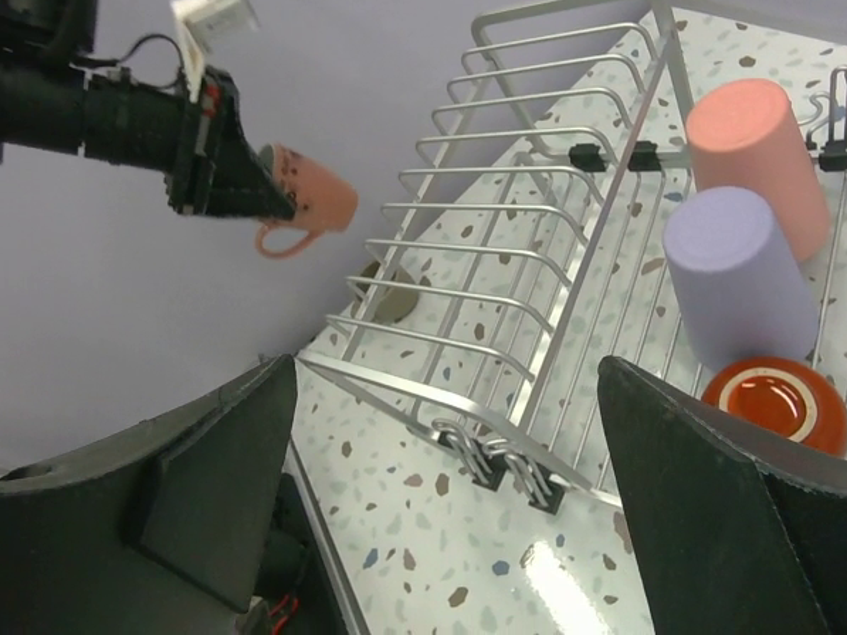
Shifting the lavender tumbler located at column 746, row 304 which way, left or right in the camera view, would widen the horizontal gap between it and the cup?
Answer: Right.
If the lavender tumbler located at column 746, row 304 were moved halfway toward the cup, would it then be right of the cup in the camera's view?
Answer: Yes.
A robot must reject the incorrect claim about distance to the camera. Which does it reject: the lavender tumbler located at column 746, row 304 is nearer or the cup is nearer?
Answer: The cup is nearer.
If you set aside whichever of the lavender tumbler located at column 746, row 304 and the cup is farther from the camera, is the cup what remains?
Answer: No.
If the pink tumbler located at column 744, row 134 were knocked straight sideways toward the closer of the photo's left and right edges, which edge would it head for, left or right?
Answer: Right.
